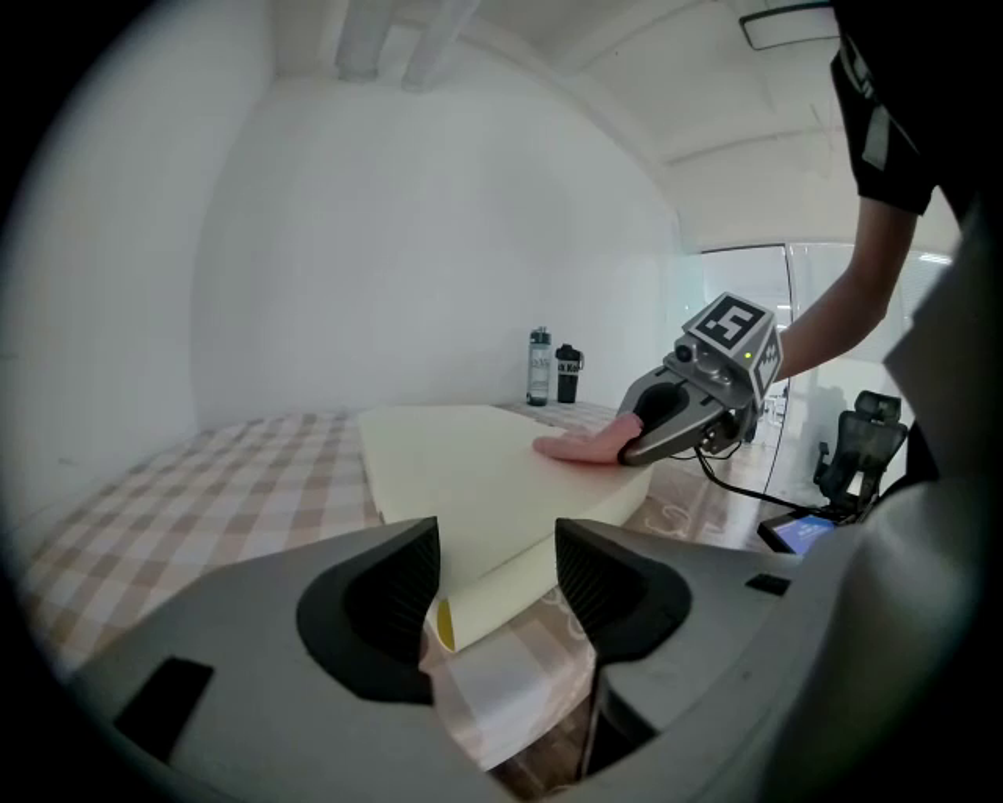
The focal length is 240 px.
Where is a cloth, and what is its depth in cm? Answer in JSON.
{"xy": [575, 446], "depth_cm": 20.8}
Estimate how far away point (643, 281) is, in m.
1.244
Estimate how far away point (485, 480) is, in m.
0.148
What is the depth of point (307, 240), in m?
0.438
